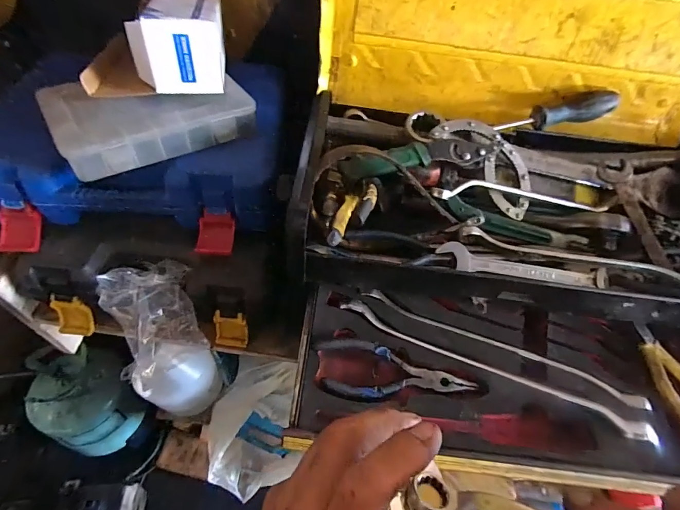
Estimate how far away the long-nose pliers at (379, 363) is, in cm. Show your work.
Opposite edges: (318, 354), (482, 393)
Real span across the line of sight ≈ 16.0 cm
Span in pixels = √((482 - 318)² + (393 - 354)²) = 169 px
Focal length ≈ 380 px
Distance from the camera = focal length · real span / span in pixels = 380 · 16.0 / 169 = 36.0 cm
